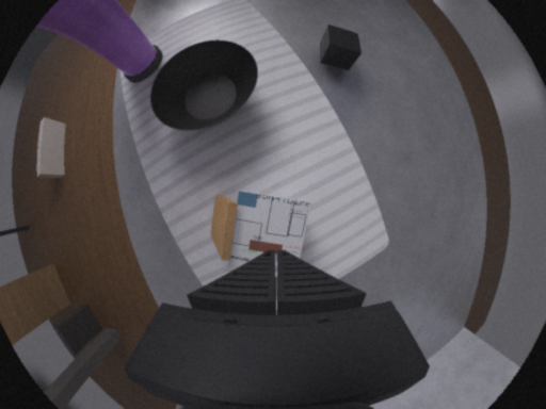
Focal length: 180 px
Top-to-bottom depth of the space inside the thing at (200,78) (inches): 2 inches
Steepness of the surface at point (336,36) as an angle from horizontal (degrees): 0°
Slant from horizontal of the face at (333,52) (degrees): 90°
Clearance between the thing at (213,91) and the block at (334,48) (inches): 5 inches
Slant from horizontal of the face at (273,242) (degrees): 0°
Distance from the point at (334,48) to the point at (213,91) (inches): 8 inches
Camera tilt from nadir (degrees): 6°
